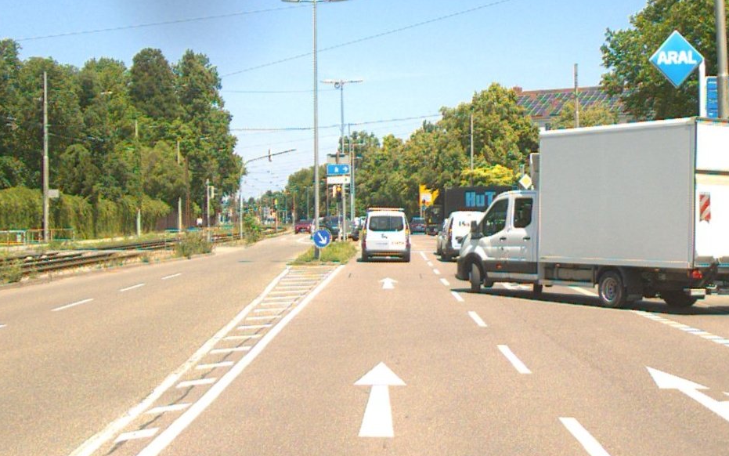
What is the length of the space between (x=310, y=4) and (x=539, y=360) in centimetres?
3056

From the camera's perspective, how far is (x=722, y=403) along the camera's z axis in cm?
1102

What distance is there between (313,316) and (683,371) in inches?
311

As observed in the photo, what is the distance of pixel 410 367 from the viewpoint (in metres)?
13.8

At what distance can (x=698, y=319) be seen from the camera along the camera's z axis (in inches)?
821

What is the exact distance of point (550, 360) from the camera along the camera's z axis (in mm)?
14374

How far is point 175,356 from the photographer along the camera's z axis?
1455 centimetres

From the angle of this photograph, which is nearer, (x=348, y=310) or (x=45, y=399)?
(x=45, y=399)

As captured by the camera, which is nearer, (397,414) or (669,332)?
(397,414)

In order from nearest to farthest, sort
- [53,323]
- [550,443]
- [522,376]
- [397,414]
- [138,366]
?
1. [550,443]
2. [397,414]
3. [522,376]
4. [138,366]
5. [53,323]

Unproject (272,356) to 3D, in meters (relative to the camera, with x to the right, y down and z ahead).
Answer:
(-1.05, 1.40, 14.44)

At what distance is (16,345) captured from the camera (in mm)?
16469

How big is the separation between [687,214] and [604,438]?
13.8m

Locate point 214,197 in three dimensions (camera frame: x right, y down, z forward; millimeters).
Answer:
(-7935, -1548, 67196)

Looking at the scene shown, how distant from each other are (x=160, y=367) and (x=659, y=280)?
41.9 feet

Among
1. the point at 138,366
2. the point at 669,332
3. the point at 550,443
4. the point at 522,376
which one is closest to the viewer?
the point at 550,443

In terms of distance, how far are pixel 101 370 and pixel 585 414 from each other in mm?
5464

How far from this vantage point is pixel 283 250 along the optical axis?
4334cm

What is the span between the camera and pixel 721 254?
2219 centimetres

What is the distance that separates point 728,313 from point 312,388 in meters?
13.1

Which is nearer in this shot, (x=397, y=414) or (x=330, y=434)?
(x=330, y=434)

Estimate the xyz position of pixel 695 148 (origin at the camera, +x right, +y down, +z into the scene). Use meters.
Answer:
(5.85, -1.34, 22.11)

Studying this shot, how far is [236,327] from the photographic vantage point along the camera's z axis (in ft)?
60.8
